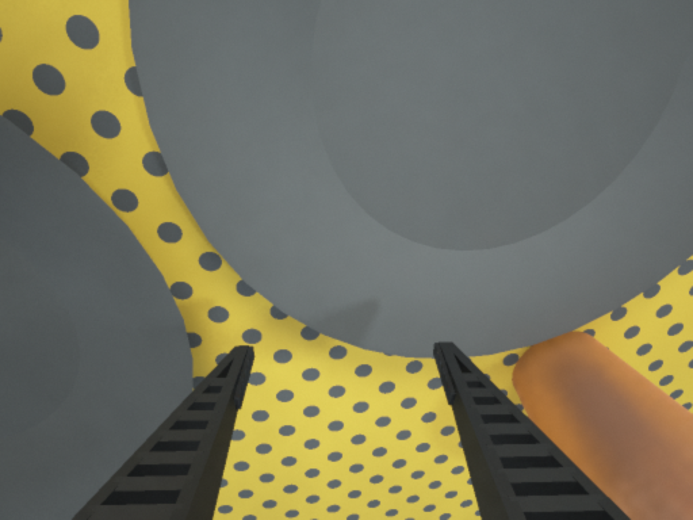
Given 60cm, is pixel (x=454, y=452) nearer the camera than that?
Yes.
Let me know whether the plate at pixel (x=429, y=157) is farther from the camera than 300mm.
No.
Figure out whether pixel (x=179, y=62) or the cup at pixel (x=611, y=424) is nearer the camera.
pixel (x=179, y=62)
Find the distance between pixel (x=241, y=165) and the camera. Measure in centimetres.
14.1
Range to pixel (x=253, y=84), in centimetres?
13.1
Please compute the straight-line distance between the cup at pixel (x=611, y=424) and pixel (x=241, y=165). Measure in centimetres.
18.1
